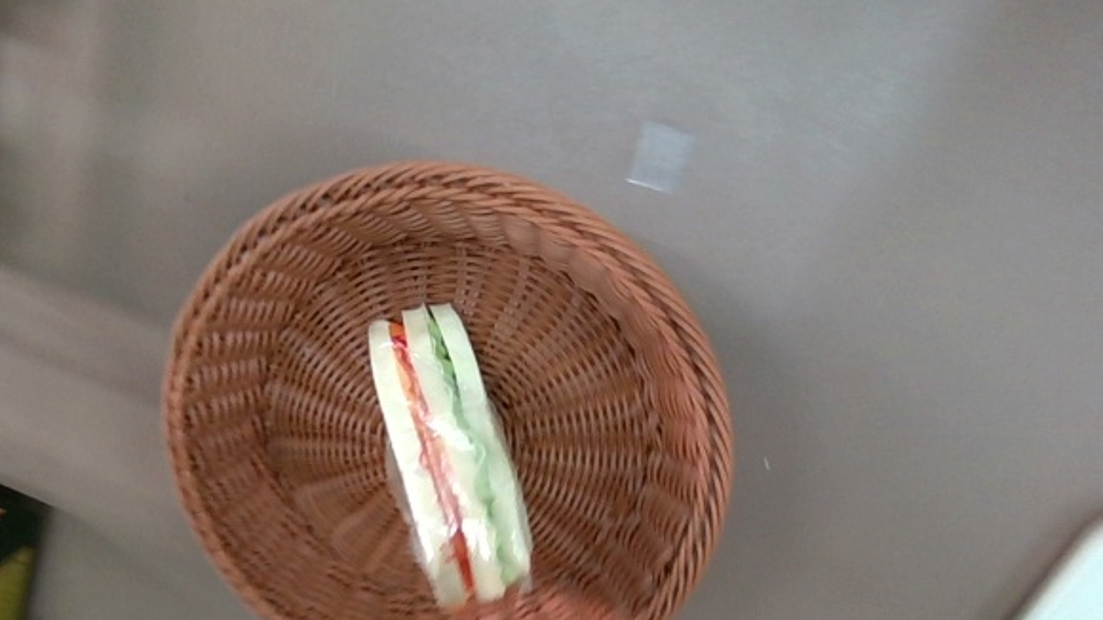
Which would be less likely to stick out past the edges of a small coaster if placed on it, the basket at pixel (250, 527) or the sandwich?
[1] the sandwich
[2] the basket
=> 1
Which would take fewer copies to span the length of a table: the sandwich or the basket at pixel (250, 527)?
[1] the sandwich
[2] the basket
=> 2
